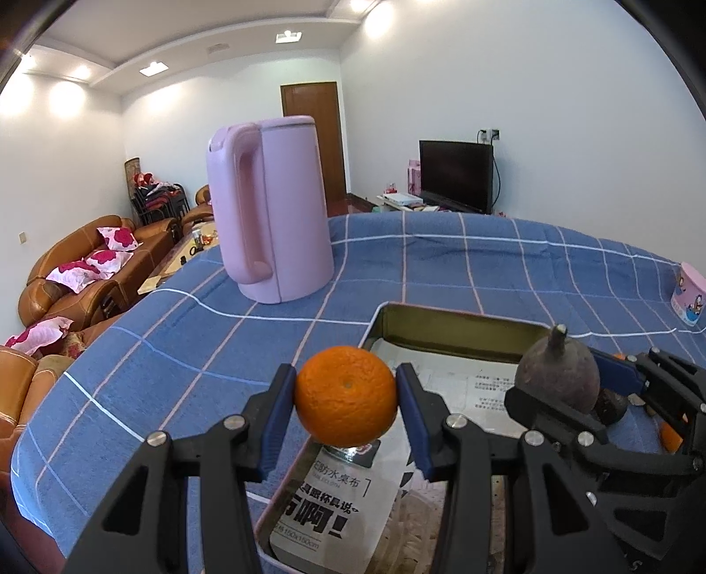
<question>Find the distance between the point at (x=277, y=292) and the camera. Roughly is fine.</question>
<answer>The camera is separated from the point at (x=277, y=292) by 0.3 m.</answer>
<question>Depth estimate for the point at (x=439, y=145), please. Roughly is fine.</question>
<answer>The camera sees the point at (x=439, y=145) at a depth of 1.6 m.</answer>
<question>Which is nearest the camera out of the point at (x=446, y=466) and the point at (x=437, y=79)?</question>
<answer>The nearer to the camera, of the point at (x=446, y=466) and the point at (x=437, y=79), is the point at (x=446, y=466).</answer>
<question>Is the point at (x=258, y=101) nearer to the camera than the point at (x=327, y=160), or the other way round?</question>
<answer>Looking at the point at (x=327, y=160) and the point at (x=258, y=101), the camera sits closer to the point at (x=258, y=101).</answer>
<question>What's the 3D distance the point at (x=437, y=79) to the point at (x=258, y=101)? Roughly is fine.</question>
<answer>The straight-line distance between the point at (x=437, y=79) and the point at (x=258, y=101) is 2.8 m.</answer>
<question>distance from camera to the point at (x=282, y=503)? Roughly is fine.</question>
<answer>The point at (x=282, y=503) has a depth from the camera of 0.1 m.</answer>
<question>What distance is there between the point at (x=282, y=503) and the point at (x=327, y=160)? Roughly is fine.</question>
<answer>The point at (x=327, y=160) lies at a distance from the point at (x=282, y=503) of about 4.4 m.</answer>
